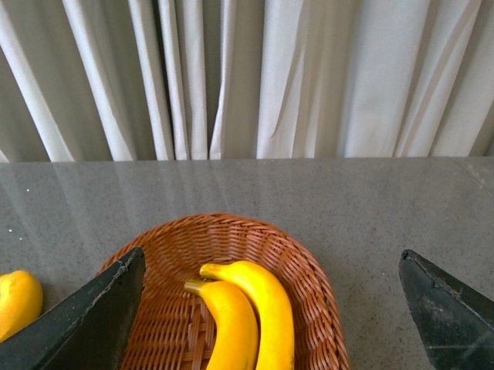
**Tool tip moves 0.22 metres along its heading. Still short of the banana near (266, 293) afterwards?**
no

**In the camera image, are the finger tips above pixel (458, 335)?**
Yes.

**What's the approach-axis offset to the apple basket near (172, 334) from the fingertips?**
The apple basket near (172, 334): 117 millimetres.

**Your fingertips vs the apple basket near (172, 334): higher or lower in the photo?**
The fingertips are higher in the photo.

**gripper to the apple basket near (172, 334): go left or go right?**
Left, no doubt.

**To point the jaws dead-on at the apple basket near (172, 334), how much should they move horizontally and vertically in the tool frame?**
It's 84 millimetres to the left and 214 millimetres down.

